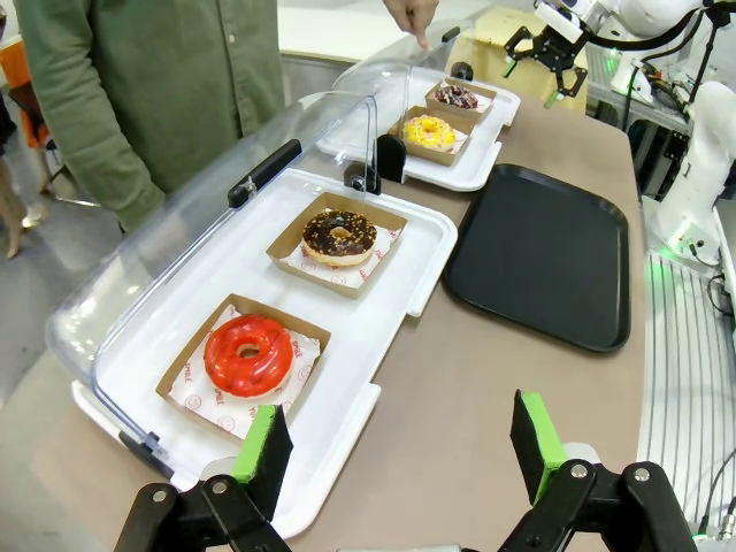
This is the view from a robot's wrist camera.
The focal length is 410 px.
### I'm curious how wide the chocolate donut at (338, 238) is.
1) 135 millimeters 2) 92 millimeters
2

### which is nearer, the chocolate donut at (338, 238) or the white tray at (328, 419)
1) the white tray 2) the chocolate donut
1

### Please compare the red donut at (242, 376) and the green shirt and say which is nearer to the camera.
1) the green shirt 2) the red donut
2

